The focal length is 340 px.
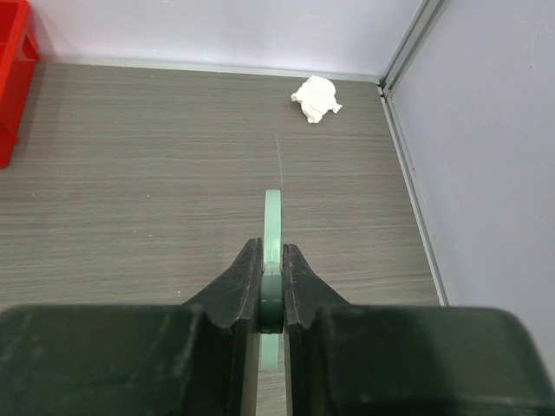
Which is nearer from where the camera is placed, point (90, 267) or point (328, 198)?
point (90, 267)

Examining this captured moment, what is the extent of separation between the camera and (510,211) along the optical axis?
432 mm

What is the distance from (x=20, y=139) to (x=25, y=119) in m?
0.041

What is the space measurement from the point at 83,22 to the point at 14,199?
32.4 cm

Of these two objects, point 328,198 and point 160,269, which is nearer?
point 160,269

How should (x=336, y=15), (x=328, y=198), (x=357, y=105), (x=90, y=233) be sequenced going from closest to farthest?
(x=90, y=233) < (x=328, y=198) < (x=336, y=15) < (x=357, y=105)

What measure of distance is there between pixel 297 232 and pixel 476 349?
18.83 inches

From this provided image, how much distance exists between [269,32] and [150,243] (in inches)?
16.90

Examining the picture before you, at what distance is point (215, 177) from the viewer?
53.1cm

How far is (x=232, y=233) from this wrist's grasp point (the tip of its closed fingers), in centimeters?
35.0

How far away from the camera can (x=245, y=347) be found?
6.9 centimetres

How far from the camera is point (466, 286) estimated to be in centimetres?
50.2

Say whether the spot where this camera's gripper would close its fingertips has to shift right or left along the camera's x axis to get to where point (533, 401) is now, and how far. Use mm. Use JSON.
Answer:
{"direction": "right", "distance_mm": 25}

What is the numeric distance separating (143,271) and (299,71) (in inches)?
18.98

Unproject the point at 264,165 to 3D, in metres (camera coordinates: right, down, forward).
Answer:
(-0.023, -0.070, 0.556)

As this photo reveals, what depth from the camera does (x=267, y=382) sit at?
16.15 inches

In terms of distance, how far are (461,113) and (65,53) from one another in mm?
691

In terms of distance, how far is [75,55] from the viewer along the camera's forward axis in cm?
61.7

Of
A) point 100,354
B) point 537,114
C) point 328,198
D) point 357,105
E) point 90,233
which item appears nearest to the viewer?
point 100,354

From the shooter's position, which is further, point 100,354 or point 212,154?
point 212,154

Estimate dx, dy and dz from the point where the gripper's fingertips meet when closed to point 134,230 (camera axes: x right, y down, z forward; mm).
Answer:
(-198, 13, 322)

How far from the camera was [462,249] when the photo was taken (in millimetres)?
512

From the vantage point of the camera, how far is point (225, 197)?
0.518 meters

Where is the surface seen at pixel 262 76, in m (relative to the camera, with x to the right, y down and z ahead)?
(-0.032, -0.251, 0.648)

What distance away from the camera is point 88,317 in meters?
0.034

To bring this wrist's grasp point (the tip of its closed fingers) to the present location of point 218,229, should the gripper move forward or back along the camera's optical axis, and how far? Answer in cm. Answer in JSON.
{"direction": "forward", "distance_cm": 34.3}

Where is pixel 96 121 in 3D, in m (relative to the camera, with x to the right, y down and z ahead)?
(-0.294, -0.139, 0.543)
